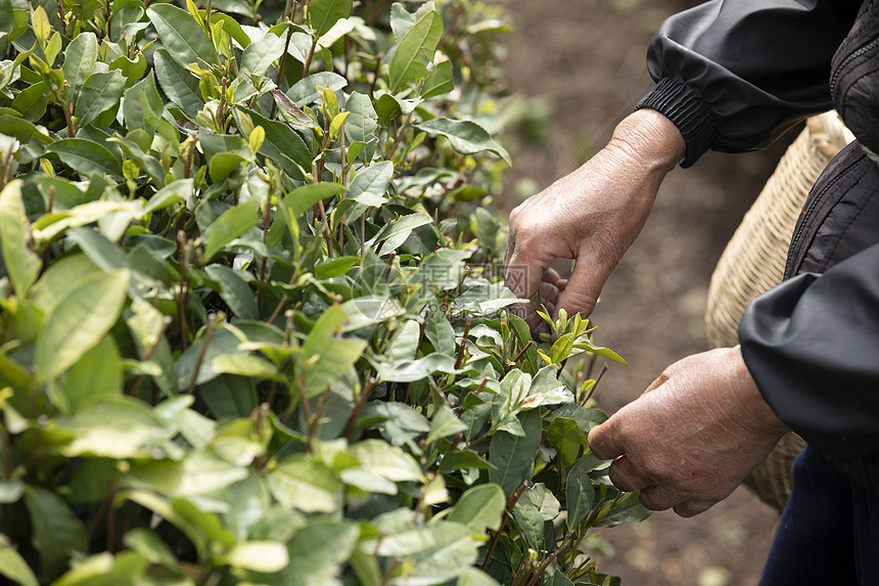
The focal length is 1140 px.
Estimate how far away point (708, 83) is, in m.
0.864
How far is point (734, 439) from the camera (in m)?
0.717
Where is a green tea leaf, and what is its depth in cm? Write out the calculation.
Location: (80, 322)
Edges: (37, 372), (124, 270)
Size in the image = √((124 - 37)² + (372 - 270)²) = 134 px
True size ≈ 6.3 cm
Distance = focal length × true size / size in the image = 1140 × 6.3 / 134 = 53.6 cm
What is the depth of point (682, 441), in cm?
72.1
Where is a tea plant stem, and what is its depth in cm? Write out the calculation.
Location: (182, 287)
Edges: (182, 230), (182, 348)
Size in the image = 348 - 230 = 118 px
True size ≈ 6.3 cm
Distance = focal length × true size / size in the image = 1140 × 6.3 / 118 = 60.9 cm
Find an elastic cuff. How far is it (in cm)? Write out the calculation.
Location: (683, 116)
Edges: (659, 80), (707, 149)
Size in the image = √((707 - 659)² + (149 - 80)²) = 84 px
True size ≈ 6.5 cm
Distance = focal length × true size / size in the image = 1140 × 6.5 / 84 = 88.2 cm
